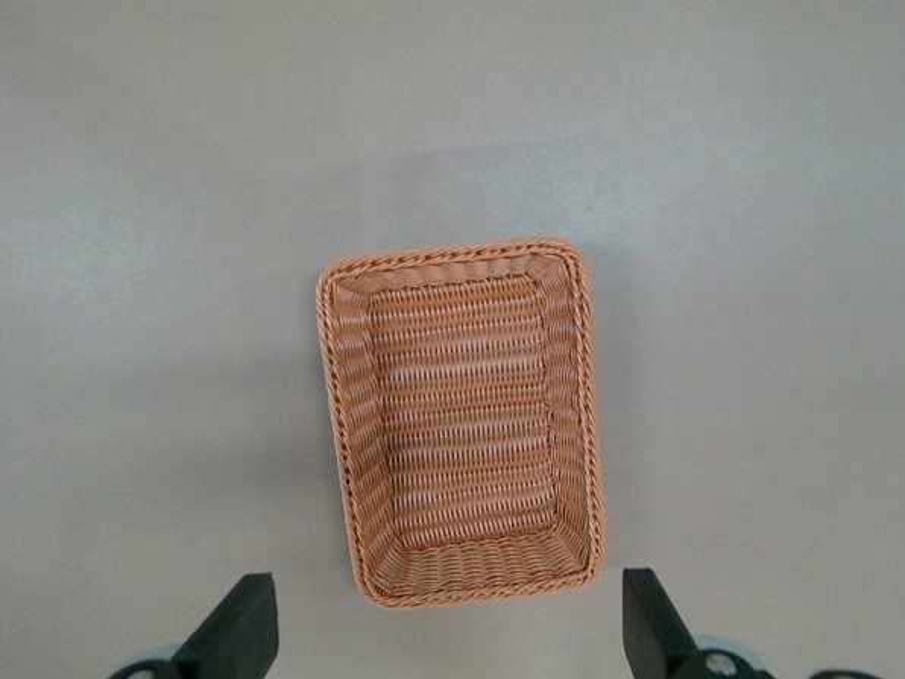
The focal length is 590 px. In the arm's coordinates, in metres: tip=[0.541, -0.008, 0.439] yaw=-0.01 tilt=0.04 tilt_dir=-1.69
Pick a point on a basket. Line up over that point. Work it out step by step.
Basket: at (457, 348)
Going straight down, the gripper lands at: (476, 360)
Gap right in the picture ~ -0.018 m
Gap up in the picture ~ 0.012 m
Picture right, in the arm's axes = (cos(yaw), sin(yaw)) = (cos(-0.01), sin(-0.01)) = (1.000, -0.010)
Picture up, in the arm's axes = (-sin(yaw), cos(yaw)) = (0.010, 1.000)
Move = gap right * picture right + gap up * picture up = -0.018 * (1.000, -0.010) + 0.012 * (0.010, 1.000) = (-0.018, 0.012) m
New position = tip + move = (0.541, -0.008) + (-0.018, 0.012) = (0.523, 0.004) m
Distance to move = sqrt((-0.018)**2 + 0.012**2) = 0.022 m
Lined up before the move (within 0.02 m)? 0.022 >= 0.02, so no
